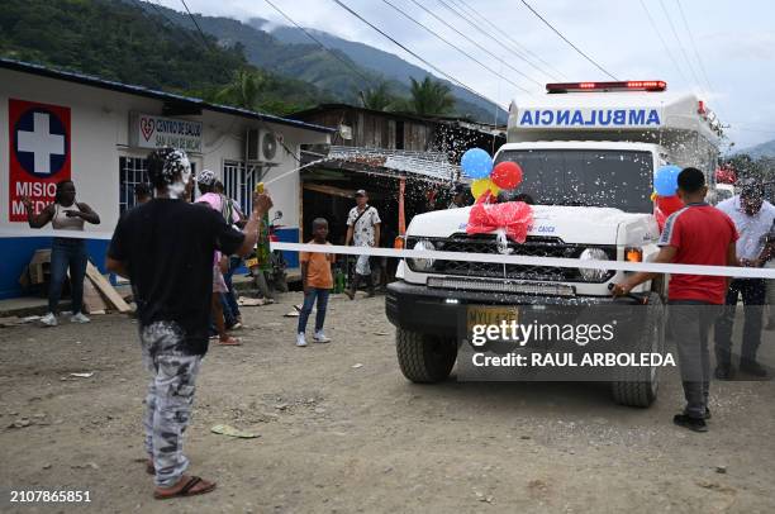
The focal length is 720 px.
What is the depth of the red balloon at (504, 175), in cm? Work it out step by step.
Opposite edges: (490, 175), (522, 175)
Actual size ≈ 27.4 cm
Size in pixels = 522 - 490 = 32 px
Distance from the camera = focal length × actual size / size in pixels = 720 × 27.4 / 32 = 616.5 cm
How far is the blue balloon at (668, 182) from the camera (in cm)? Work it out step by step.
Opposite edges: (667, 164), (667, 196)
Actual size ≈ 27.6 cm
Size in pixels = 196 - 164 = 32 px
Distance from the camera = focal length × actual size / size in pixels = 720 × 27.6 / 32 = 621.0 cm
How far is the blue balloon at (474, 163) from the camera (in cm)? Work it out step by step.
Opposite edges: (460, 163), (493, 163)
Actual size ≈ 28.4 cm
Size in pixels = 493 - 460 = 33 px
Distance from the camera = focal length × actual size / size in pixels = 720 × 28.4 / 33 = 619.6 cm
